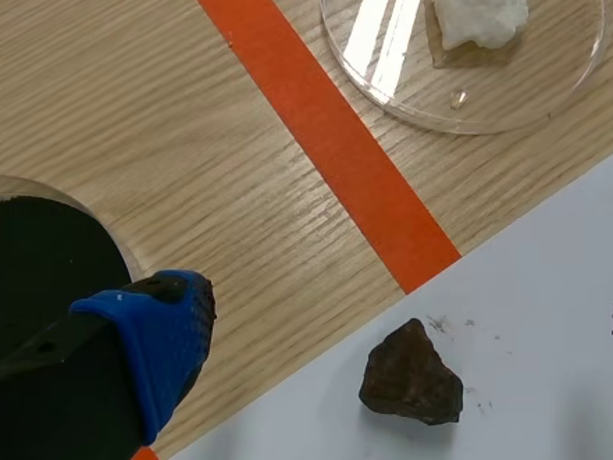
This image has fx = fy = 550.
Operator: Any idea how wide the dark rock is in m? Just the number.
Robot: 0.024
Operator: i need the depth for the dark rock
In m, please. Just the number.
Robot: 0.134
